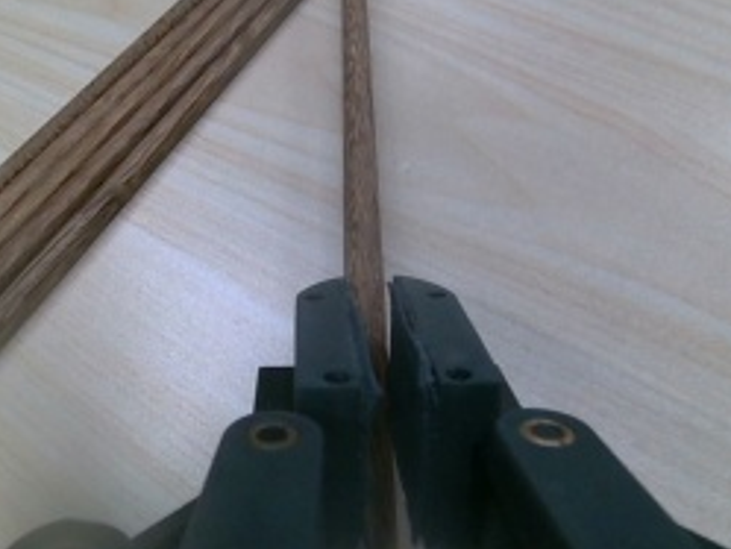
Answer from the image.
Euclidean distance the point at x=591, y=292 to the chopstick near x=359, y=130:
6.1 cm
true distance the point at x=647, y=189 to the point at x=344, y=394:
9.5 cm
range to the chopstick near x=359, y=130:
14.7 cm
distance camera to the point at x=344, y=394:
7.5 cm
the point at x=233, y=54 depth:
15.8 cm
depth to the point at x=591, y=292:
12.8 cm
